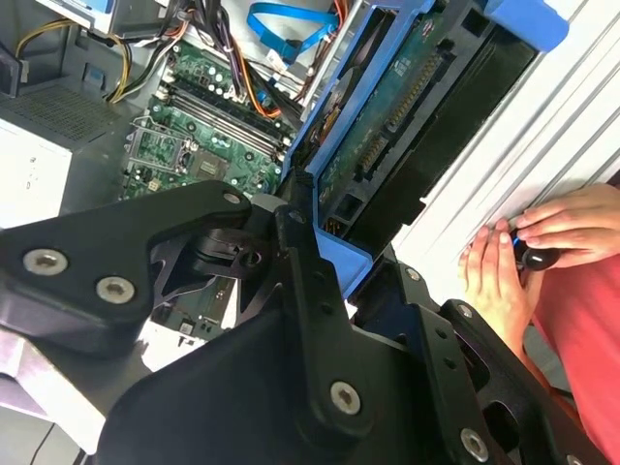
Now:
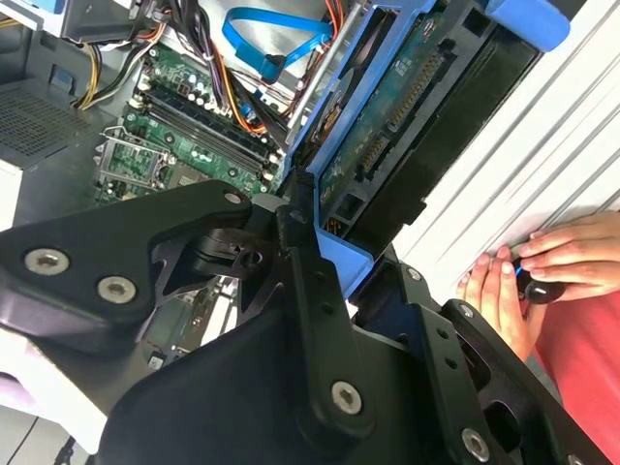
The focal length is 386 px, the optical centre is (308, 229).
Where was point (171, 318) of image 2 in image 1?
[197, 291]
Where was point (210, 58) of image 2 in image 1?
[230, 50]
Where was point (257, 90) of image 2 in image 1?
[271, 78]
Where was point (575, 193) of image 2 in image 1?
[566, 166]
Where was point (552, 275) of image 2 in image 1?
[546, 242]
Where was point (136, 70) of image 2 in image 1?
[160, 65]
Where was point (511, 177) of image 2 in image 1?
[506, 153]
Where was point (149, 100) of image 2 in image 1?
[173, 91]
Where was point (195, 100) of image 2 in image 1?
[214, 90]
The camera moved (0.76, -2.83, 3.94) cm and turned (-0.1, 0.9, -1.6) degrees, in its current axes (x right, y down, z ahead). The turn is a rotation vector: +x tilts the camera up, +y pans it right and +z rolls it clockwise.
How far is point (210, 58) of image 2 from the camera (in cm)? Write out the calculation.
In image 1: (230, 50)
Lens distortion: small
With the camera's turn undone = (230, 50) rotated by (0.1, -0.9, 1.6) degrees = (229, 46)
Disparity in x = 229 - 210 = 19 px
Pixels from centre = 229 - 308 = -79 px
Depth = (focal length * move right - pixels from centre * move ahead) / disparity = (386 * 0.76 - (-79) * 3.94) / 19 = (293.36 - (-311.26)) / 19 = 604.62 / 19 = 31.8 cm
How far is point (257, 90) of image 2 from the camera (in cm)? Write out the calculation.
In image 1: (271, 78)
Lens distortion: small
With the camera's turn undone = (271, 78) rotated by (0.1, -0.9, 1.6) degrees = (269, 76)
Disparity in y = 76 - 90 = -14 px
Pixels from centre = 76 - 229 = -153 px
Depth = (focal length * move down - pixels from centre * move ahead) / disparity = (386 * (-2.83) - (-153) * 3.94) / (-14) = (-1092.38 - (-602.82)) / (-14) = -489.56 / (-14) = 35.0 cm
